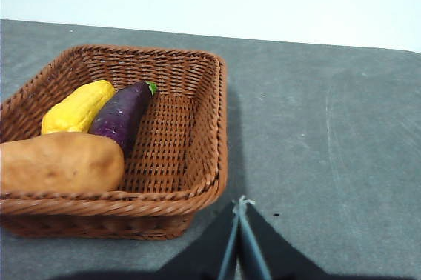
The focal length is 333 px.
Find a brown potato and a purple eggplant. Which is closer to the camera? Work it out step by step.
Brown potato: at (60, 163), depth ~ 21.9 cm
Purple eggplant: at (122, 113), depth ~ 30.8 cm
Compare the depths: 21.9 < 30.8
Answer: brown potato
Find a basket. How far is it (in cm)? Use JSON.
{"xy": [189, 93], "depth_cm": 43.5}
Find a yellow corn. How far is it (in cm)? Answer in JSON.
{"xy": [76, 107], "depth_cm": 30.3}
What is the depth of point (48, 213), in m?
0.199
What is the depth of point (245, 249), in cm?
10.6
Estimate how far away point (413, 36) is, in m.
0.706
